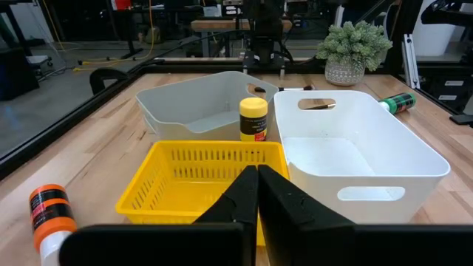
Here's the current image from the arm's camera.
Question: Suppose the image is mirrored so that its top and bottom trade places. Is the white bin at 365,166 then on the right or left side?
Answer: right

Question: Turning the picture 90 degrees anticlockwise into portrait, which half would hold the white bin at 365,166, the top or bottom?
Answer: top

